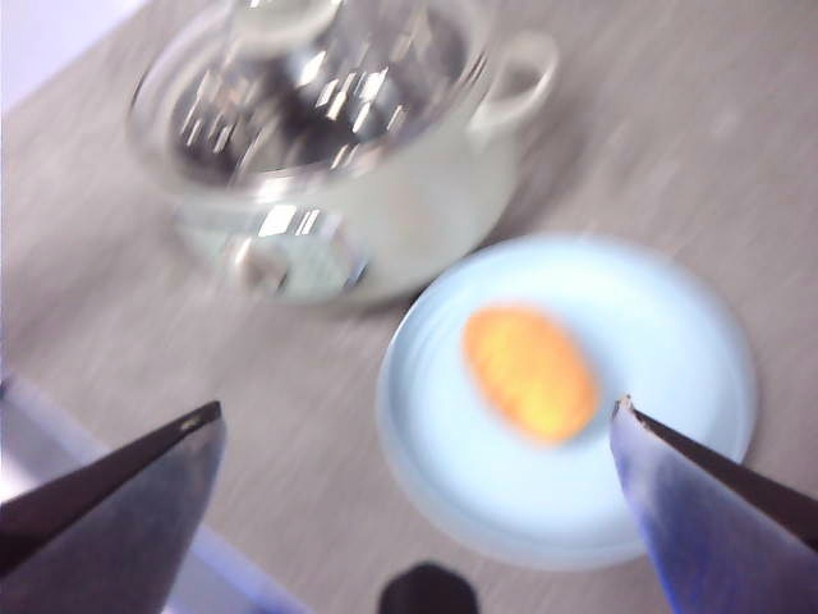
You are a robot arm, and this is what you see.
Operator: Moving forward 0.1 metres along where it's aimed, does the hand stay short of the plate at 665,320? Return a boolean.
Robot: true
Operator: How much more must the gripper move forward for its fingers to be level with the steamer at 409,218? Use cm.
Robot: 21.8 centimetres
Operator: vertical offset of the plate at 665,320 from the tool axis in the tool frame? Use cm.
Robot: 6.3 centimetres down
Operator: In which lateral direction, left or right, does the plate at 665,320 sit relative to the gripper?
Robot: right
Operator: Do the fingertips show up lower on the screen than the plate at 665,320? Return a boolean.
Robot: true
